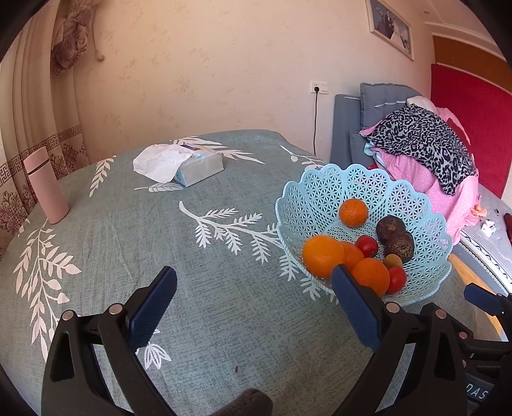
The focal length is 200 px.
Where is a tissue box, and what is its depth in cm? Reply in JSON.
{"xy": [205, 162], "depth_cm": 34.4}
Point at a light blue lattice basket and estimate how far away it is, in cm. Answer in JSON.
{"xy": [308, 205], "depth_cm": 25.0}
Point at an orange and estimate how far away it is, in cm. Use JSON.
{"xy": [322, 252], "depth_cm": 15.5}
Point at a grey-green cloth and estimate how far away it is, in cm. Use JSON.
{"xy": [246, 321], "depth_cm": 15.5}
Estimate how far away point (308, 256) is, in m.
0.161
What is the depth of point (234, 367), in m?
0.120
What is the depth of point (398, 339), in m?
0.044
